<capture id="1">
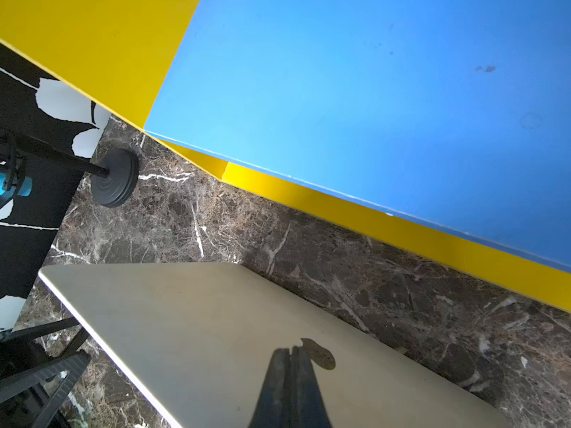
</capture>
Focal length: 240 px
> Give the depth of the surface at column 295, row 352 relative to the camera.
0.09 metres.
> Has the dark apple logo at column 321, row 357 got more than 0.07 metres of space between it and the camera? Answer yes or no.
Yes.
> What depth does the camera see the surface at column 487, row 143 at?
0.14 metres.
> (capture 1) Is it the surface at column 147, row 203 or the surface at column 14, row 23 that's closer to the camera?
The surface at column 14, row 23.
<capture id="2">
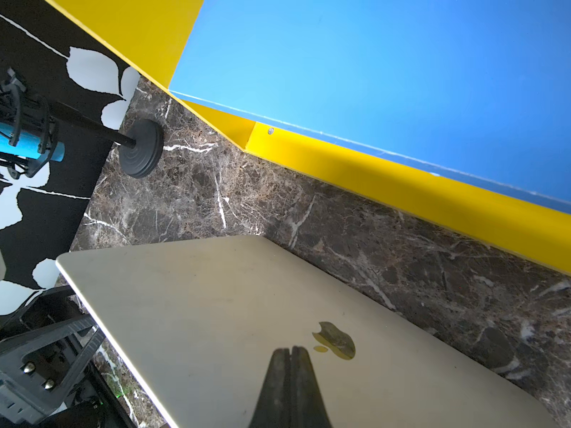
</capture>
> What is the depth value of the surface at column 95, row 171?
0.54 metres.
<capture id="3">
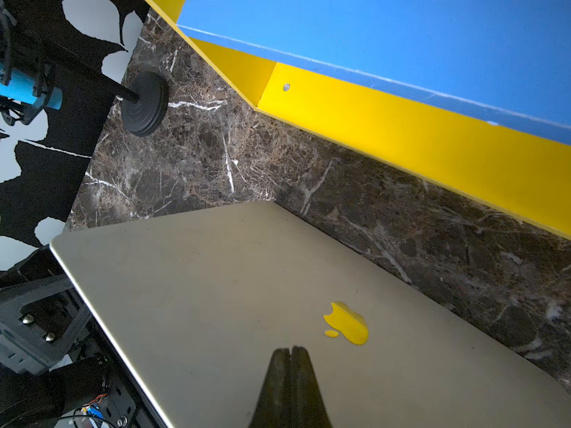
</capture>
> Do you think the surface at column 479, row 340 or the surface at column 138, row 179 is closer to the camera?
The surface at column 479, row 340.
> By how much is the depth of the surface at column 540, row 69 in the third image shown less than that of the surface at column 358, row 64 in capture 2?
0.06 metres.
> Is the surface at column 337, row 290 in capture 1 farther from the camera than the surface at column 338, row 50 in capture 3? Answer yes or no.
Yes.
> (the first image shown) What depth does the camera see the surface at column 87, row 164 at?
0.42 metres.
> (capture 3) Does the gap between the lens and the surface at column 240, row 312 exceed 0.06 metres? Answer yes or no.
Yes.
